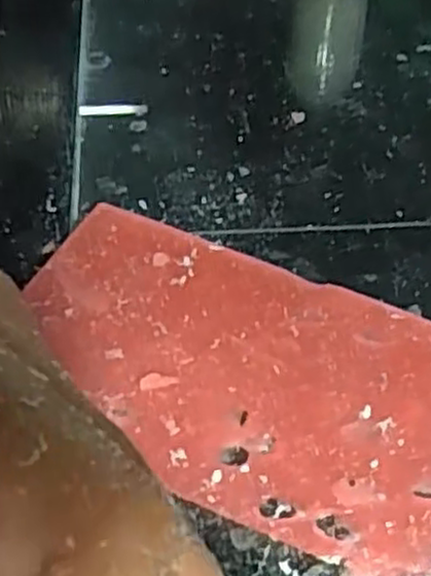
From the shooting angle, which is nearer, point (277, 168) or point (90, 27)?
point (277, 168)

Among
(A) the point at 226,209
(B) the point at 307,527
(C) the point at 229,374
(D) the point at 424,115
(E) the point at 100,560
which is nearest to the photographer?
(E) the point at 100,560

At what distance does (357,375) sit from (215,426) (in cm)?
4.0

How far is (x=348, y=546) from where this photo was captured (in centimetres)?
17.5

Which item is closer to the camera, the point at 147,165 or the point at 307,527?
the point at 307,527

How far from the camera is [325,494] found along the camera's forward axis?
0.183 meters

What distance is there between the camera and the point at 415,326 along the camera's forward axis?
216mm

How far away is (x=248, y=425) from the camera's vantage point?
0.645 feet

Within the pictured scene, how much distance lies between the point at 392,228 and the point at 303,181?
1.29 inches

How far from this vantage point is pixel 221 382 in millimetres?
204

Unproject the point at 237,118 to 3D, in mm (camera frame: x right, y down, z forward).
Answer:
(8, -58, 278)

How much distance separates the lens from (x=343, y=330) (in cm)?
21.5

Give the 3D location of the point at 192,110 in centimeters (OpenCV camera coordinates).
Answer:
(-0.8, -6.2, 28.2)

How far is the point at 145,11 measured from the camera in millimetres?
318

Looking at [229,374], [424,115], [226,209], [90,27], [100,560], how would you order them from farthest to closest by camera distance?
[90,27] > [424,115] > [226,209] > [229,374] > [100,560]

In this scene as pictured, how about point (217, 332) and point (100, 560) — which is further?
point (217, 332)

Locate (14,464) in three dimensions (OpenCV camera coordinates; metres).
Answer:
(-0.019, 0.017, 0.075)

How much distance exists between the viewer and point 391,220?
0.814 ft

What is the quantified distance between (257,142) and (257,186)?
0.023m

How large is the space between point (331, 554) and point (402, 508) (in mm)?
20

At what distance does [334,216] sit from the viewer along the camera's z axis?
0.249m

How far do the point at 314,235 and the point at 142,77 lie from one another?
96mm

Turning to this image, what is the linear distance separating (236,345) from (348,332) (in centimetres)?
3.1
